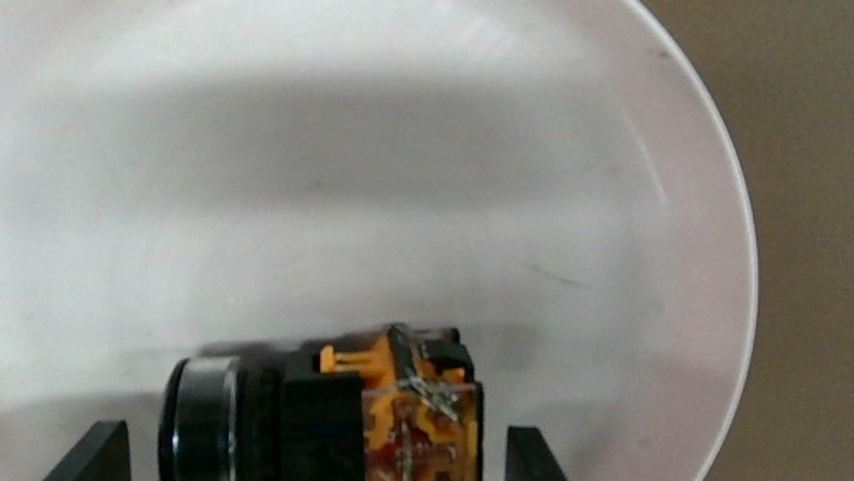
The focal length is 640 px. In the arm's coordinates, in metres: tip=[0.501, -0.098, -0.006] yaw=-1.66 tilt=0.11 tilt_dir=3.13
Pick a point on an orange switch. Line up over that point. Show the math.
Orange switch: at (322, 446)
Where the gripper would land: (323, 442)
Error right in the image ~ 0.001 m
Error up in the image ~ 0.017 m
Image right, in the arm's axes = (cos(yaw), sin(yaw)) = (cos(-1.66), sin(-1.66)) = (-0.089, -0.996)
Image up, in the arm's axes = (-sin(yaw), cos(yaw)) = (0.996, -0.089)
Move = error right * image right + error up * image up = 0.001 * (-0.089, -0.996) + 0.017 * (0.996, -0.089) = (0.017, -0.003) m
Target = tip + move = (0.501, -0.098) + (0.017, -0.003) = (0.518, -0.101) m
Length of the move = sqrt(0.017**2 + (-0.003)**2) = 0.017 m
Lined up before moving (within 0.02 m)? 0.017 < 0.02, so yes
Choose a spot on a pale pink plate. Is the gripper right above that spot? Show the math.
Pale pink plate: at (312, 108)
Where the gripper would land: (323, 442)
Error right in the image ~ 0.000 m
Error up in the image ~ 0.084 m
Image right, in the arm's axes = (cos(yaw), sin(yaw)) = (cos(-1.66), sin(-1.66)) = (-0.089, -0.996)
Image up, in the arm's axes = (-sin(yaw), cos(yaw)) = (0.996, -0.089)
Move = error right * image right + error up * image up = 0.000 * (-0.089, -0.996) + 0.084 * (0.996, -0.089) = (0.084, -0.007) m
Target = tip + move = (0.501, -0.098) + (0.084, -0.007) = (0.585, -0.105) m
Length of the move = sqrt(0.084**2 + (-0.007)**2) = 0.084 m
Lined up (within 0.02 m)? 0.084 >= 0.02, so no
